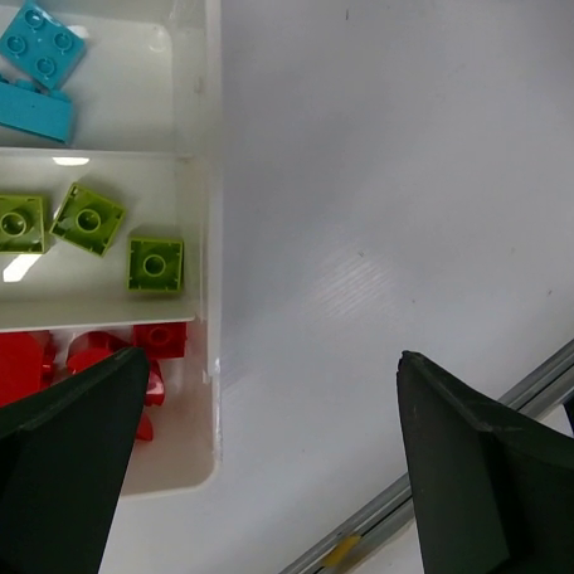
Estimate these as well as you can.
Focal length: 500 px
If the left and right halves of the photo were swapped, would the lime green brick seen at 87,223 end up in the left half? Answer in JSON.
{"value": "no"}
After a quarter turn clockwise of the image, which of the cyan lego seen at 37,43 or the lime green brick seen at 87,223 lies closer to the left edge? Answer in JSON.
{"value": "the lime green brick"}
